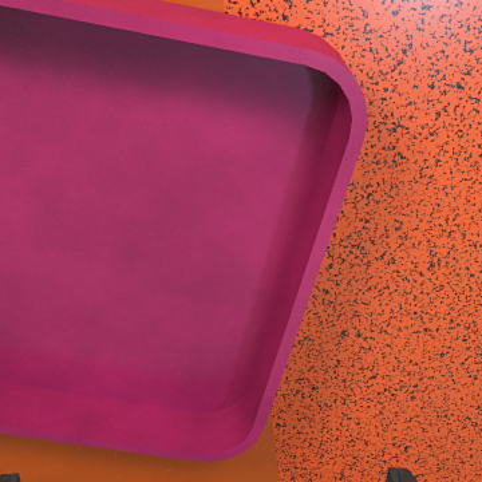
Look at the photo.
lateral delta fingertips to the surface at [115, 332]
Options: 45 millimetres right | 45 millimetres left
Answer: 45 millimetres left
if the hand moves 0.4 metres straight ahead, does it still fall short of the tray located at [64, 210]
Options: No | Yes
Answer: No
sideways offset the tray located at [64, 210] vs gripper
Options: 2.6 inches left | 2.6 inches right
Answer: 2.6 inches left
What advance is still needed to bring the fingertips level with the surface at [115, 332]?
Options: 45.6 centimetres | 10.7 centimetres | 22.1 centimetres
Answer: 22.1 centimetres
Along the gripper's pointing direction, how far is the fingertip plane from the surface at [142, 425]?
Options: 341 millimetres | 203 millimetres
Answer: 203 millimetres
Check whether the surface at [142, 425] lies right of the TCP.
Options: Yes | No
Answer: No
